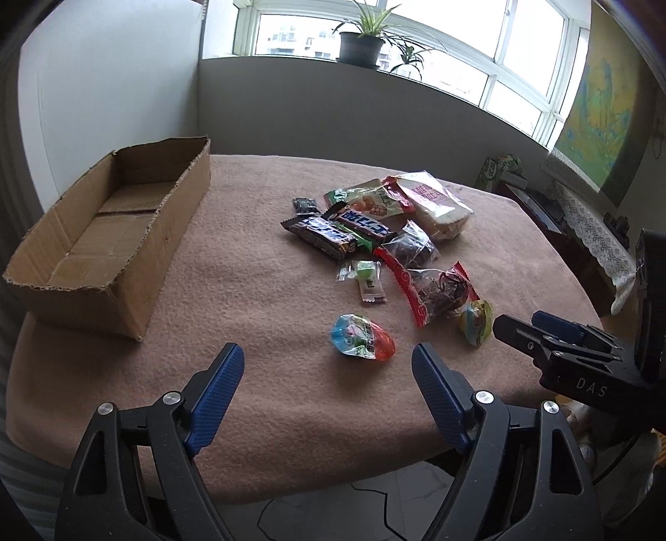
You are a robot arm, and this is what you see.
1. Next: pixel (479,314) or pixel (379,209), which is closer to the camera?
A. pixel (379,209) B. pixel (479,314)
B
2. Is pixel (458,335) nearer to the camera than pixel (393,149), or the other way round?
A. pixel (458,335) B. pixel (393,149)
A
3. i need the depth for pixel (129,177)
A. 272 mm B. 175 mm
A
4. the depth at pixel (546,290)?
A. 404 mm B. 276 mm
B
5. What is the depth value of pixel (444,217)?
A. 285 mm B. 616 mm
A
